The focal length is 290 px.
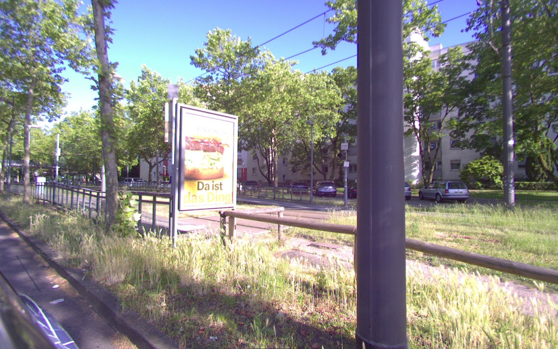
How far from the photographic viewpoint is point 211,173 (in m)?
5.81

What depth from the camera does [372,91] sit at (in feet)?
6.52

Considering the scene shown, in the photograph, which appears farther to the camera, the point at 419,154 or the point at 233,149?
the point at 419,154

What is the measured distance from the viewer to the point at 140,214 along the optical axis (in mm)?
5543

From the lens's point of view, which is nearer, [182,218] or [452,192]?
[182,218]

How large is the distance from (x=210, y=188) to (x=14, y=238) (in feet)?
19.0

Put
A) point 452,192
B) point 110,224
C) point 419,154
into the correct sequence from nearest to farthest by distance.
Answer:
point 110,224 → point 452,192 → point 419,154

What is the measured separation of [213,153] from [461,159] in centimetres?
4052

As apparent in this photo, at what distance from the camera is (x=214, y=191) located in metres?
5.88

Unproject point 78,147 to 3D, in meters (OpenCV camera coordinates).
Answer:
(-32.97, -4.34, 48.84)

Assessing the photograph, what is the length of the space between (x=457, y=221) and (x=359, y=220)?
125 inches

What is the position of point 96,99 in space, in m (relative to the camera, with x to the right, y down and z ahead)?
(-3.47, -1.40, 5.64)

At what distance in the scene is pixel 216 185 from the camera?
5.85 meters

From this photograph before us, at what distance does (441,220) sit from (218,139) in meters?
7.84

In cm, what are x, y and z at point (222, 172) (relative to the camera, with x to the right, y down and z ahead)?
(-109, -2, 604)

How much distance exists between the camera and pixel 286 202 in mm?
17602

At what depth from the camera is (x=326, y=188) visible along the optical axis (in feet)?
84.9

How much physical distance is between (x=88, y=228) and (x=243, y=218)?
4782 millimetres

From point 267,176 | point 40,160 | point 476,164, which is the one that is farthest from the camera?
point 40,160

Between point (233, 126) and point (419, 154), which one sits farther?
point (419, 154)

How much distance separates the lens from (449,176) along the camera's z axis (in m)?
38.2

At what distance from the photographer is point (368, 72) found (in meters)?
2.05

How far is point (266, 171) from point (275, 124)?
19845 millimetres
